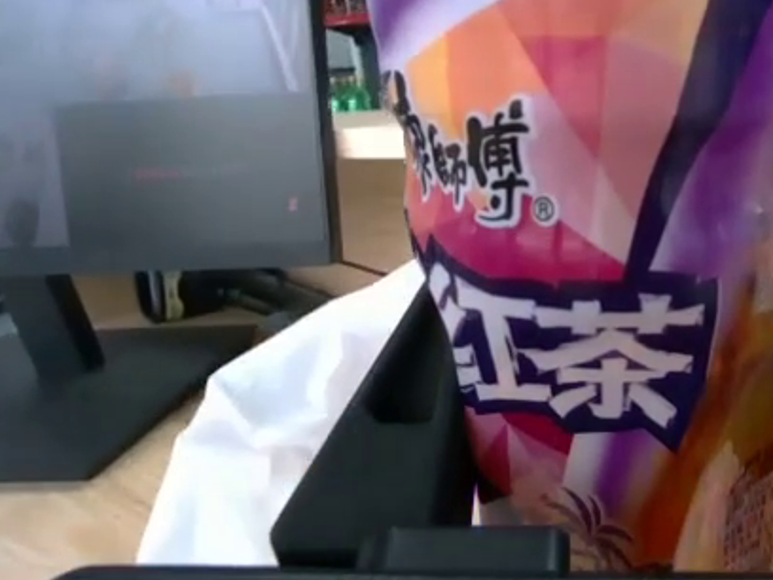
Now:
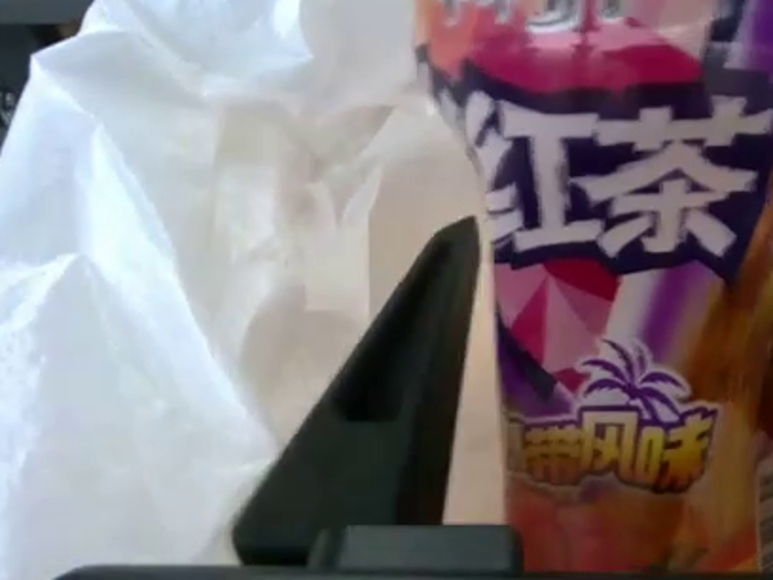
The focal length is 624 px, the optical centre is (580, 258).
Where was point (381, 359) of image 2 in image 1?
on the gripper
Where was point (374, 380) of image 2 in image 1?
on the gripper
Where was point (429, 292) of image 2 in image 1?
on the gripper
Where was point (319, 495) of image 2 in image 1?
on the gripper
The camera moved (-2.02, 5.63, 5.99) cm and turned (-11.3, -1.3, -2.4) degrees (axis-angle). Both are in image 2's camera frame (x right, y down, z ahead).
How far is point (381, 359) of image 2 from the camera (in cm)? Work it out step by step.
Same point in image 1: it moves with the camera, so can't triangulate
Depth by eye ≈ 9.0 cm
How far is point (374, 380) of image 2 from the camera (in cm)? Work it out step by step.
Same point in image 1: it moves with the camera, so can't triangulate
Depth by eye ≈ 8.8 cm
